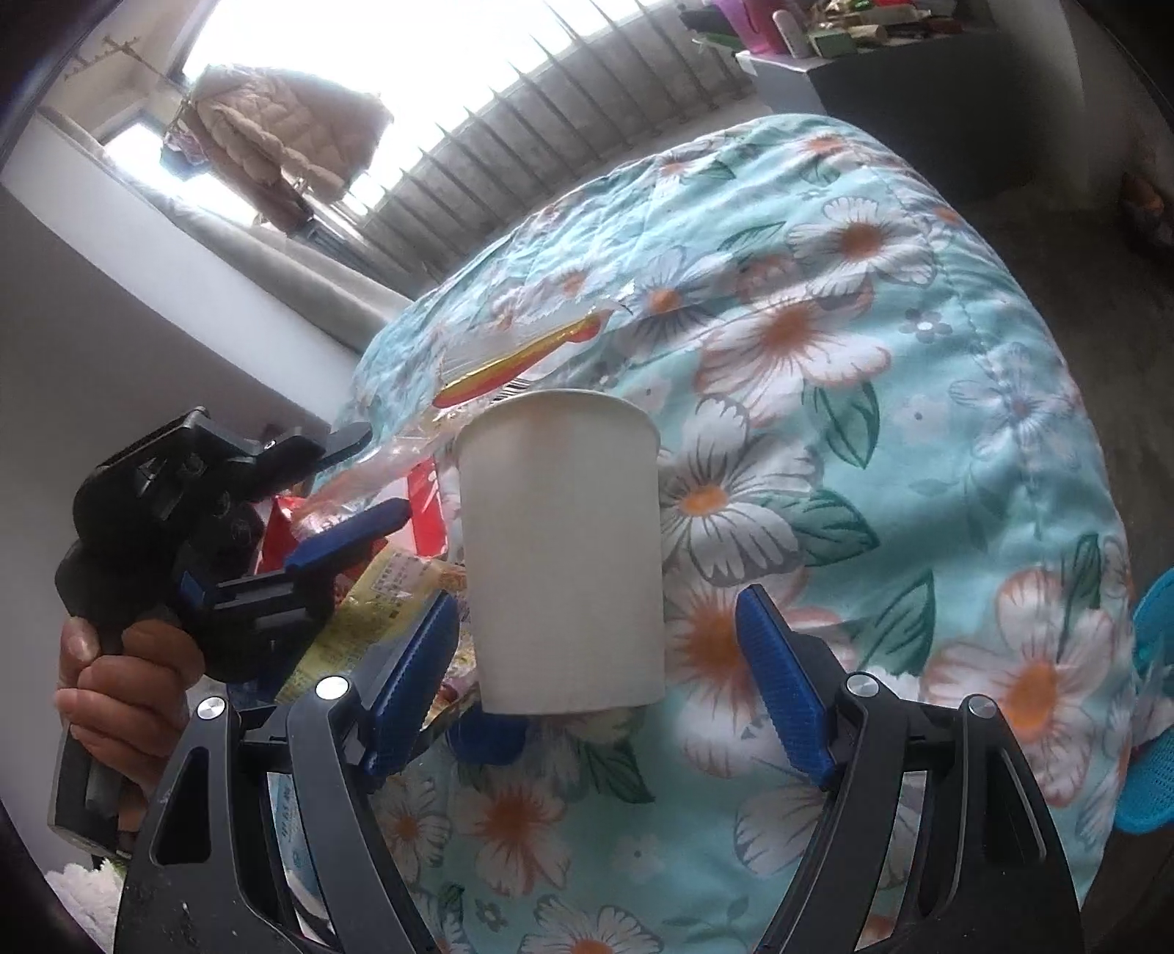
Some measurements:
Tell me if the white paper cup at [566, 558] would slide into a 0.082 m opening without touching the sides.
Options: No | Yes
Yes
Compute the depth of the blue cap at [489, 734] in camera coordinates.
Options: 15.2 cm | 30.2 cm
15.2 cm
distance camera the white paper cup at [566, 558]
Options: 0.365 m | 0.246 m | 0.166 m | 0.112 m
0.112 m
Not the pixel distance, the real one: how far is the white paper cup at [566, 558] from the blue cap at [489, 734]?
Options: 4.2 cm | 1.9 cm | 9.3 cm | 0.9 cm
9.3 cm
